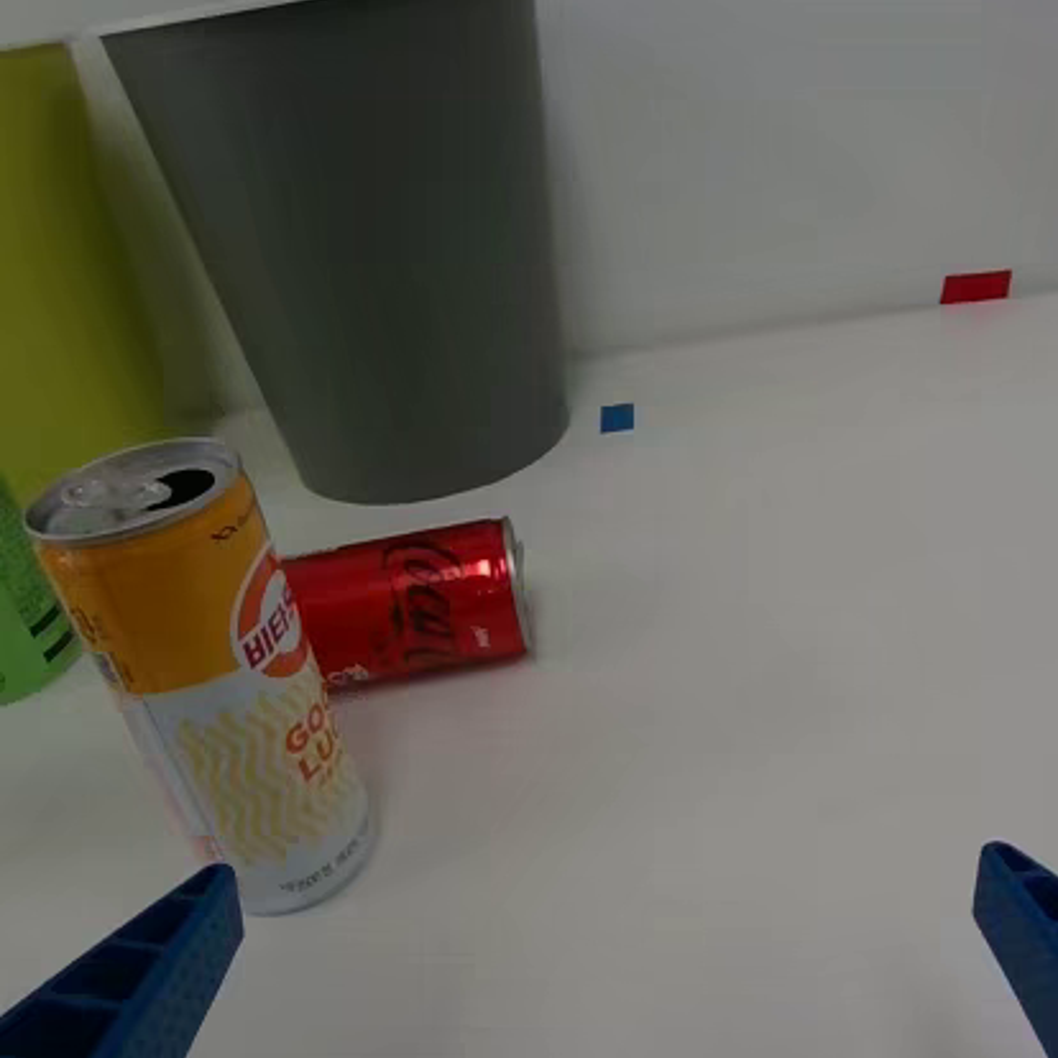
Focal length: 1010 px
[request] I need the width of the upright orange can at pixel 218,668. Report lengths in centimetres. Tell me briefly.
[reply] In reality, the upright orange can at pixel 218,668 is 4.9 cm wide.
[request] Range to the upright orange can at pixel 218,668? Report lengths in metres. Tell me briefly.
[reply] Measured from the camera, the upright orange can at pixel 218,668 is 0.249 m away.
